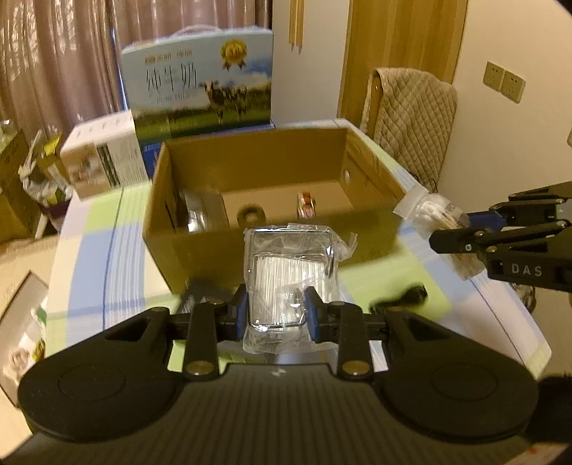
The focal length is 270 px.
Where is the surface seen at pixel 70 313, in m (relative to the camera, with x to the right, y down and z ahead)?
(-0.331, 0.137, 0.312)

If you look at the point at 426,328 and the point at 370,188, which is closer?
the point at 426,328

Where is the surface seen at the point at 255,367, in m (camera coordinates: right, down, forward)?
(-0.006, 0.036, 0.061)

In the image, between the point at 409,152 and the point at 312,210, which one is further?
the point at 409,152

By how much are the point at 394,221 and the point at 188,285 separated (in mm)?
287

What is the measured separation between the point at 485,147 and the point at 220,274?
985mm

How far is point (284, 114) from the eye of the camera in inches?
50.42

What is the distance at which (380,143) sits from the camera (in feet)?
2.60

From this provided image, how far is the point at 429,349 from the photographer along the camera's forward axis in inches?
2.41

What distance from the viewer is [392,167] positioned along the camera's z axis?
607 mm

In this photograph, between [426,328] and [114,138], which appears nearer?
[426,328]

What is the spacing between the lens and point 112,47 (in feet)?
3.07

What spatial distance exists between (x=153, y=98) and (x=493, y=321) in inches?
28.07

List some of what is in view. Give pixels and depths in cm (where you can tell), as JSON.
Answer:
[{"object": "shiny packet", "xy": [198, 215], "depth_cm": 38.7}, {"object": "checked tablecloth", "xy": [89, 250], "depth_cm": 39.9}, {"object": "black cable", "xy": [408, 299]}, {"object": "clear plastic packet", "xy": [291, 265]}, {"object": "tape roll", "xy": [251, 215]}, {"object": "white box", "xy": [104, 157], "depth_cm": 44.9}]

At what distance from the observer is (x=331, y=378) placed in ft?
0.18

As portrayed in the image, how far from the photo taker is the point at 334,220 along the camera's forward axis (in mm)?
307

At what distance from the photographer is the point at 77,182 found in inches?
17.77

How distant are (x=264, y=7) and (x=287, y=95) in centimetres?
54.2
